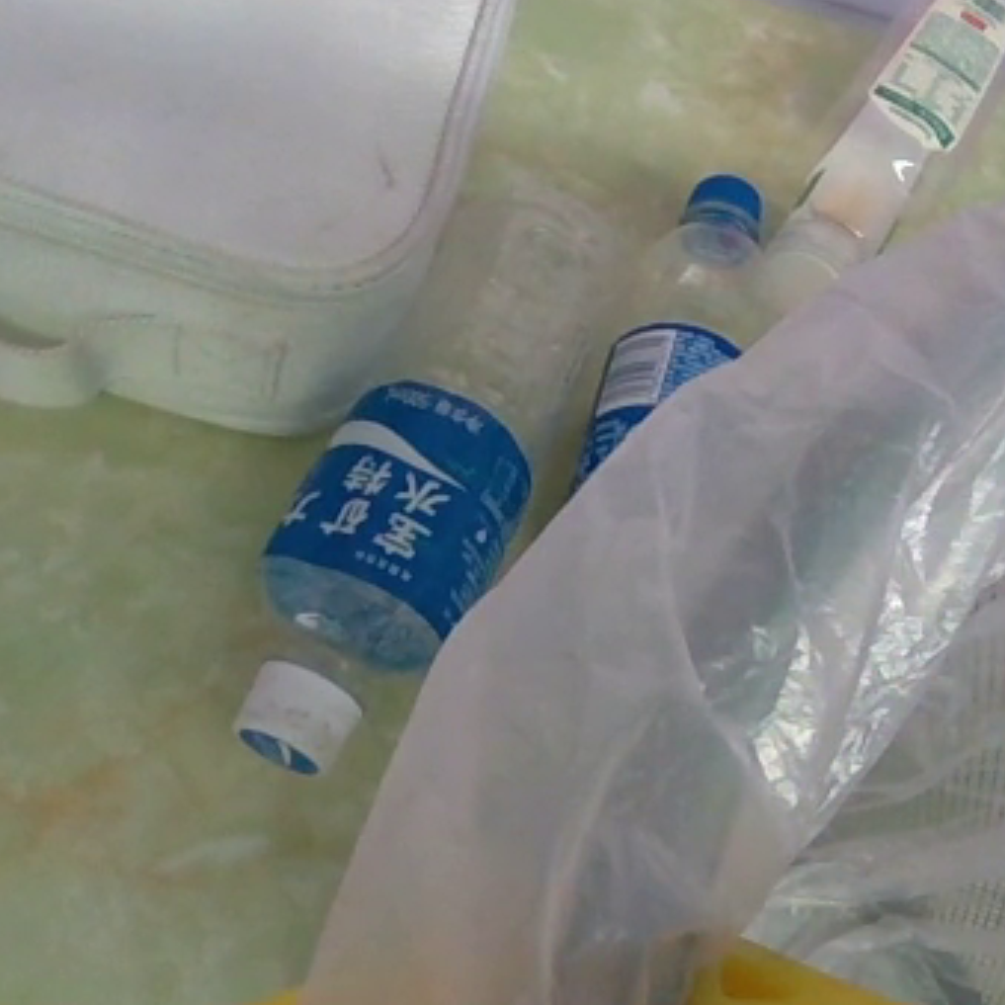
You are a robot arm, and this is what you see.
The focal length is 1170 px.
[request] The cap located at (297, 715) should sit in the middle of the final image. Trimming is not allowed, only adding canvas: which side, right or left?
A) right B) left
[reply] B
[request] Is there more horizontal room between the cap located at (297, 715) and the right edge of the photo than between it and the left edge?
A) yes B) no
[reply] A
